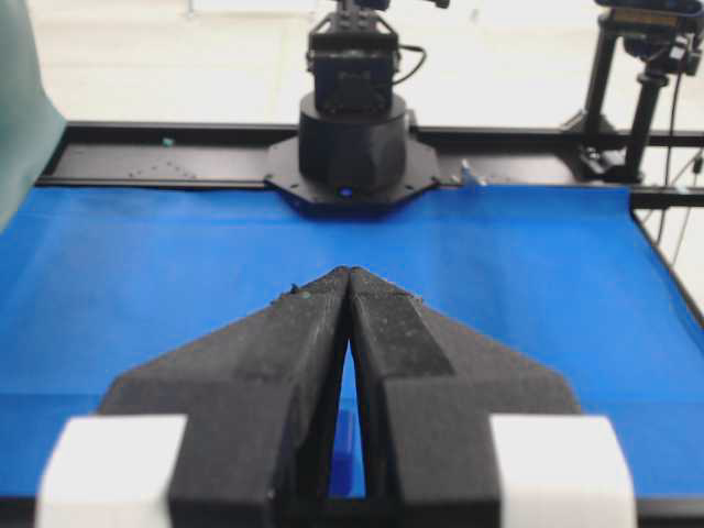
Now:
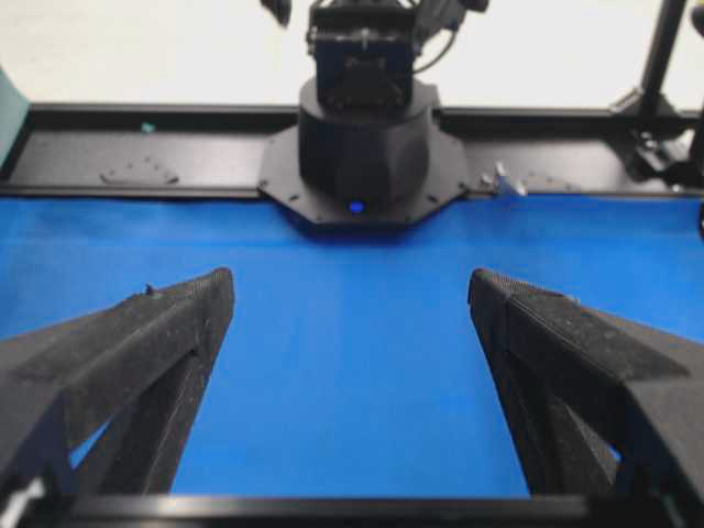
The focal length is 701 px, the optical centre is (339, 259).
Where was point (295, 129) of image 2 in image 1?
[295, 138]
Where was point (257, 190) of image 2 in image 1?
[264, 182]
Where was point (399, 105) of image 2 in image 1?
[382, 109]
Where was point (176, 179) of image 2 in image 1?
[194, 176]
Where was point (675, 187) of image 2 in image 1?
[613, 185]
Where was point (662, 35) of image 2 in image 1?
[599, 65]
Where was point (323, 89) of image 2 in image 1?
[320, 98]
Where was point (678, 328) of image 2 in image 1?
[608, 280]
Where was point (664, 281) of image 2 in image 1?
[599, 249]
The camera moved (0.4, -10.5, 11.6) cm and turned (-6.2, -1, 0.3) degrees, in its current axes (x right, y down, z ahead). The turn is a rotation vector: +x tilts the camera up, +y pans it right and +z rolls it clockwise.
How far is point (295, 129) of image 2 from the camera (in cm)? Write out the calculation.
Match in image 1: (295, 138)
Lens distortion: small
Without the rotation = (295, 138) rotated by (6.2, 1, -0.3) degrees = (305, 58)
Disparity in y = 58 − 129 = -71 px
Pixels from centre = 58 − 259 = -201 px
Depth = (focal length × move down − pixels from centre × move ahead) ÷ disparity = (701 × (-10.5) − (-201) × 11.6) ÷ (-71) = (-7360.5 − (-2331.6)) ÷ (-71) = -5028.9 ÷ (-71) = 70.8 cm
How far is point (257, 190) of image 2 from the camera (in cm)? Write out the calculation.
Match in image 1: (264, 182)
Lens distortion: small
Without the rotation = (264, 182) rotated by (6.2, 1, -0.3) degrees = (275, 105)
Disparity in y = 105 − 190 = -85 px
Pixels from centre = 105 − 259 = -154 px
Depth = (focal length × move down − pixels from centre × move ahead) ÷ disparity = (701 × (-10.5) − (-154) × 11.6) ÷ (-85) = (-7360.5 − (-1786.4)) ÷ (-85) = -5574.1 ÷ (-85) = 65.6 cm
